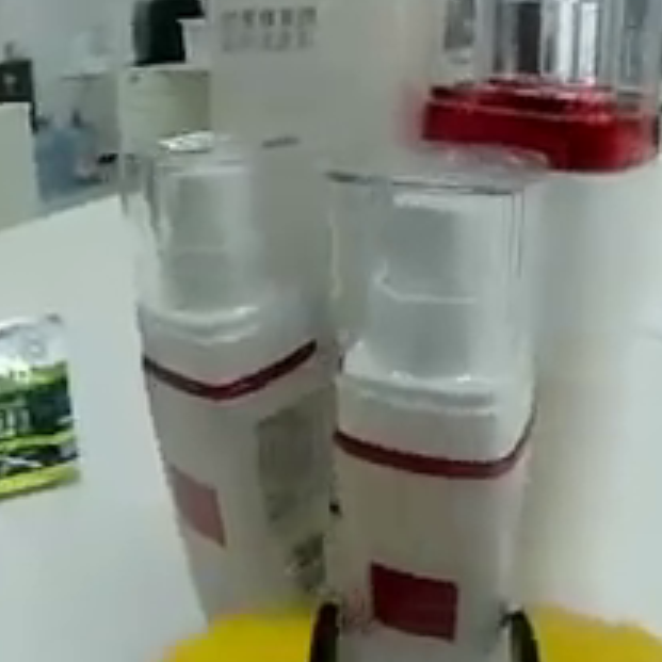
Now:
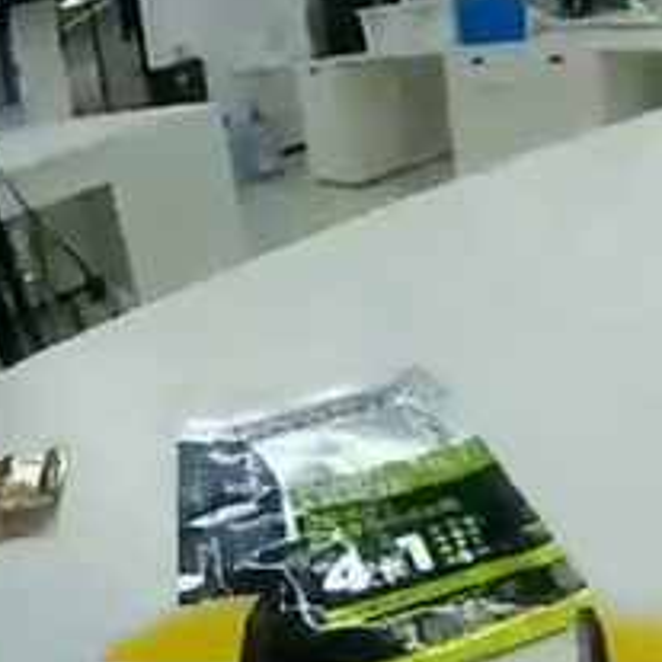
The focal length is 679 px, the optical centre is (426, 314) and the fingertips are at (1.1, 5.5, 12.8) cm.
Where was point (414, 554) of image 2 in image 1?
out of view
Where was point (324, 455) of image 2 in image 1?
out of view
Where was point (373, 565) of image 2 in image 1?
out of view
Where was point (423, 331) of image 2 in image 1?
[74, 289]
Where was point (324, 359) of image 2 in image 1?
out of view
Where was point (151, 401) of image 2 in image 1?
out of view
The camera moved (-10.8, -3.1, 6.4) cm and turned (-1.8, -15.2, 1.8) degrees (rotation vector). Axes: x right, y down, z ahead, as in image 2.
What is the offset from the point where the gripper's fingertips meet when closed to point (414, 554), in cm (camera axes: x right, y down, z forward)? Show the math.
Same point in image 1: out of view, so can't triangulate
Estimated depth ≈ 20.1 cm
Right of the camera ≈ -0.4 cm
Down from the camera ≈ 7.5 cm
From the fingertips = (right, down, depth) − fingertips = (-0.4, 7.5, 20.1) − (1.1, 5.5, 12.8) = (-1.5, 2.0, 7.3) cm
Between the fingers? no
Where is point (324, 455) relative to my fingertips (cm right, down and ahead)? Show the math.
Same point in image 1: out of view, so can't triangulate
Estimated depth ≈ 25.5 cm
Right of the camera ≈ -3.9 cm
Down from the camera ≈ 5.5 cm
From the fingertips = (right, down, depth) − fingertips = (-3.9, 5.5, 25.5) − (1.1, 5.5, 12.8) = (-5.0, 0.0, 12.7) cm
Between the fingers? no
